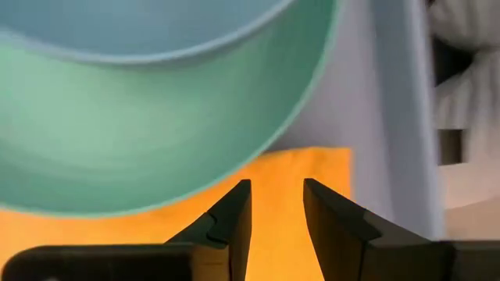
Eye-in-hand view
* **fingertip-to-orange napkin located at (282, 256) lateral offset (millimeters):** right: 9
* **Euclidean distance to the blue bowl located at (115, 31) from fingertips (millimeters):** 123
* **the turquoise plate located at (123, 136) from gripper fingertips (millimeters):** 95
* **forward gap from the jaw tips along the gripper's axis to the orange napkin (millimeters):** 31
